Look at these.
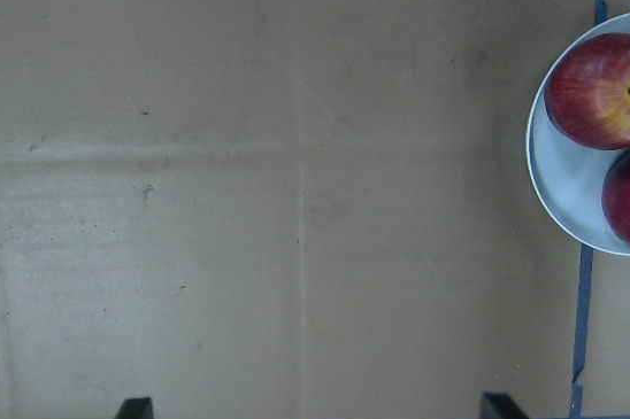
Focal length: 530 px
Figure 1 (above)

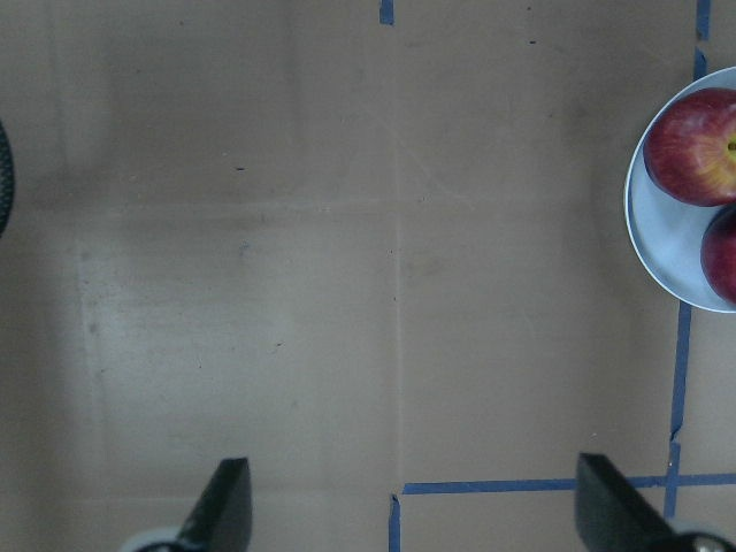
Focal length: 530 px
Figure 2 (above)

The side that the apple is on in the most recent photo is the right.
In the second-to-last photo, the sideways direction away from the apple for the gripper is left.
